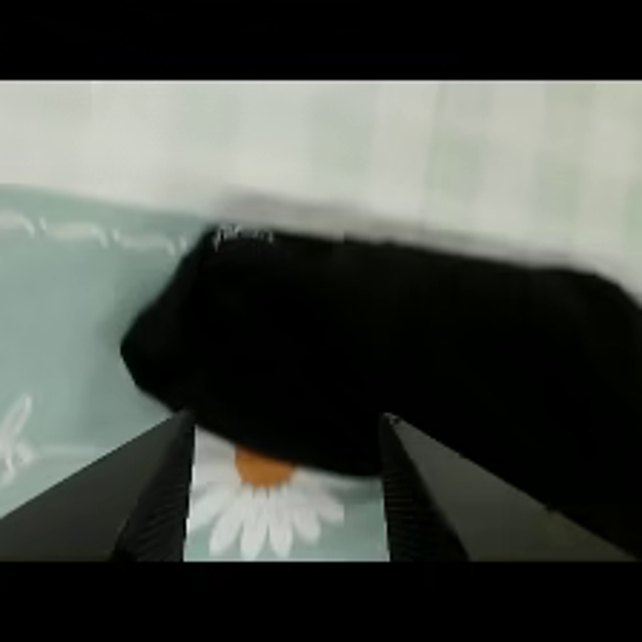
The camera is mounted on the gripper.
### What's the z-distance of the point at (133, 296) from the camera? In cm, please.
35.9 cm

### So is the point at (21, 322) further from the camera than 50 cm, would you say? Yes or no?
No

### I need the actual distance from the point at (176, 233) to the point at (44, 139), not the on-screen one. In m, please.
0.079 m

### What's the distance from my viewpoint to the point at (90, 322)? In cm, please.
35.1 cm

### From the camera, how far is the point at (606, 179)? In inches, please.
18.5 in

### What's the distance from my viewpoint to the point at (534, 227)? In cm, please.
44.9 cm

